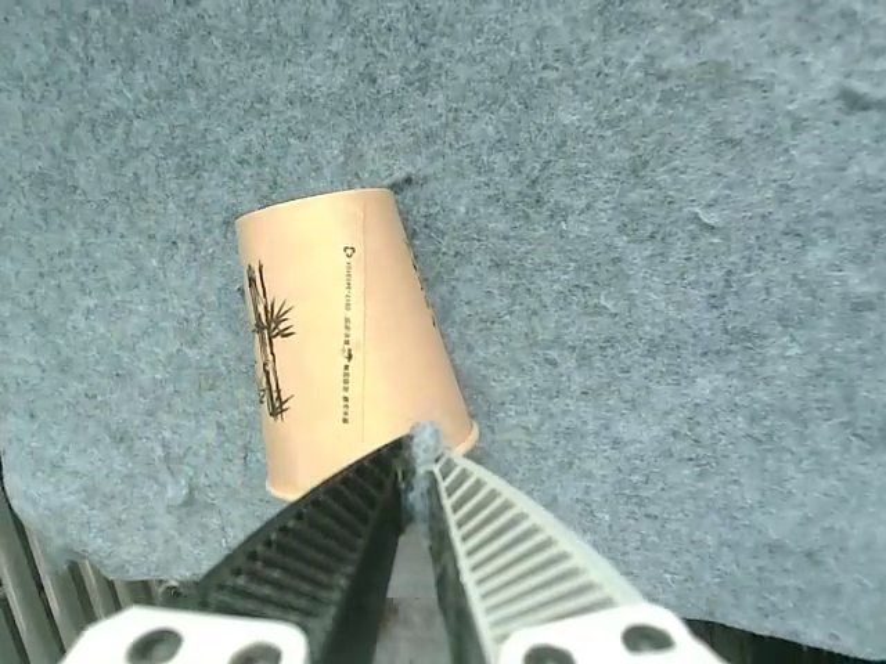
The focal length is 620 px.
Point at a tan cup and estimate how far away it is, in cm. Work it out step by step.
Position in the image: (352, 360)
Endpoints: (257, 360), (430, 311)
Apparent size = √((430 - 257)² + (360 - 311)²) = 180 px
Physical size ≈ 5.7 cm
Distance = focal length · physical size / apparent size = 620 · 5.7 / 180 = 19.6 cm
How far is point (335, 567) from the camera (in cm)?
8.9
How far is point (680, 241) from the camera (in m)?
0.20
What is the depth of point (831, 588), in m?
0.22
